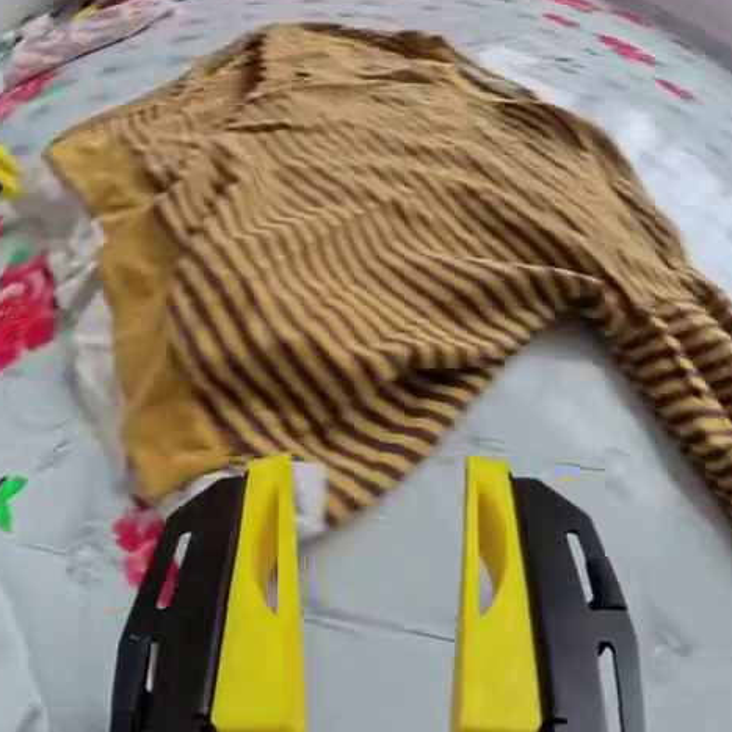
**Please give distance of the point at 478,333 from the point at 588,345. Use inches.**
3.1 inches

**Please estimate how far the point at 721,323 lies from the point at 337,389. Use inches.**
11.6 inches

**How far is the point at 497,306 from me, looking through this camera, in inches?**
10.4 inches

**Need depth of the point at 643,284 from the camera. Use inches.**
11.1 inches

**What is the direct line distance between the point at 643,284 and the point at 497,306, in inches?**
4.8 inches

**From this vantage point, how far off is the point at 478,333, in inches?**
10.0 inches

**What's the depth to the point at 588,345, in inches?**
10.5 inches

